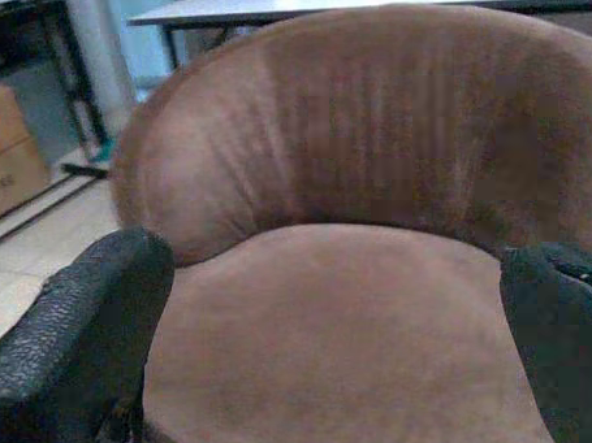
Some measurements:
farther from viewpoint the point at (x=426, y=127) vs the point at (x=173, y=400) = The point at (x=426, y=127)
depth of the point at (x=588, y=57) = 736 millimeters
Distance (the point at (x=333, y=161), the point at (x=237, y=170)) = 171 millimeters
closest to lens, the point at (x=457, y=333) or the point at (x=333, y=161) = The point at (x=457, y=333)
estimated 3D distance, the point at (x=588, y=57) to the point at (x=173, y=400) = 730 millimeters
